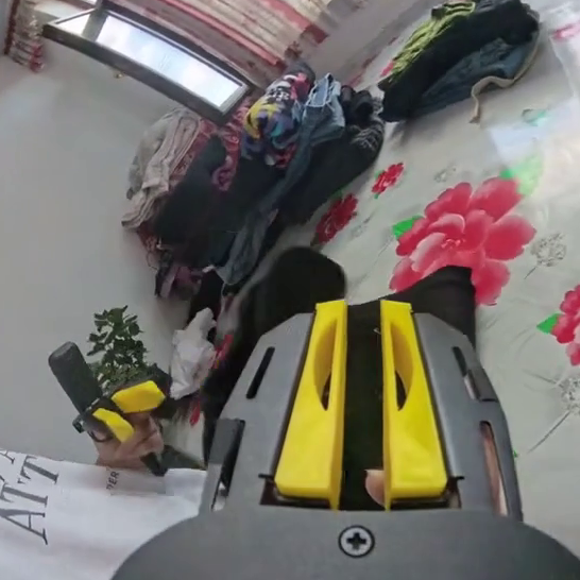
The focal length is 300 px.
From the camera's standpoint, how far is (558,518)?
0.343 ft

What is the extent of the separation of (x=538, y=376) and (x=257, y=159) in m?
0.66

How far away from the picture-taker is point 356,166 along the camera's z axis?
2.054 feet

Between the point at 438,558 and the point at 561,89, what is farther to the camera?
the point at 561,89

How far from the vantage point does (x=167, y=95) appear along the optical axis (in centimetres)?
136.0

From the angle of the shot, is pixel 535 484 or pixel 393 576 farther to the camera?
pixel 535 484

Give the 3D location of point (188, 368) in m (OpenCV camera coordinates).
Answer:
(-0.320, 0.235, 0.889)

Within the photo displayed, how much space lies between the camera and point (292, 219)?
0.83 meters

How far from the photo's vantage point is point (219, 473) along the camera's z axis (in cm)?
6.2

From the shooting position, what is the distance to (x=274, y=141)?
0.59 metres

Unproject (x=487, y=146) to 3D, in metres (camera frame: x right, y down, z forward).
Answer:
(0.265, -0.210, 0.330)

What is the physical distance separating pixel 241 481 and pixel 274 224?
88.4cm

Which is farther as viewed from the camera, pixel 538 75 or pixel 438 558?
pixel 538 75

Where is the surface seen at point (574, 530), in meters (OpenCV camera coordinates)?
(0.175, 0.156, 0.090)

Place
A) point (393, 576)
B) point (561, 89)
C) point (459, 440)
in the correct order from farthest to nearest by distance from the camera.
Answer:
point (561, 89) → point (459, 440) → point (393, 576)

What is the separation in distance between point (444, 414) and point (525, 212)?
293 millimetres

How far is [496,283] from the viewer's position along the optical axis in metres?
0.24

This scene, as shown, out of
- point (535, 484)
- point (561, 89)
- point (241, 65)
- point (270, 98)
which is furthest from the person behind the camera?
point (241, 65)

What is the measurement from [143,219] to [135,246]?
16.0cm

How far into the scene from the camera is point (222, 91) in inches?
58.72

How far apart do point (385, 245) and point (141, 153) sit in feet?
5.28

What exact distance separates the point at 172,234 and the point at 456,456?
37.81 inches

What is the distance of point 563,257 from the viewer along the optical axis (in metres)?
0.19
